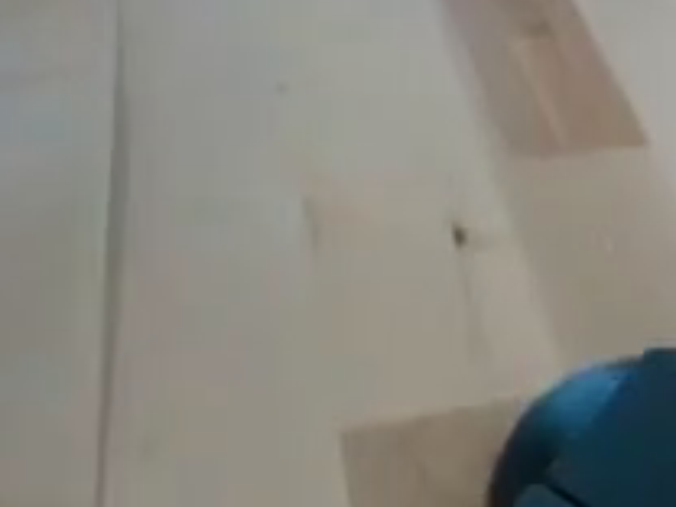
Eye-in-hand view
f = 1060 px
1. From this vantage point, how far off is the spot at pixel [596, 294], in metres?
0.242 m
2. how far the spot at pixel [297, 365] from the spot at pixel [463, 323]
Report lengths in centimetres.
3.7 cm
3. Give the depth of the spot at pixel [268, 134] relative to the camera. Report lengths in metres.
0.294 m
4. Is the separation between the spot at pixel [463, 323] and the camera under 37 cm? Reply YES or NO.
YES
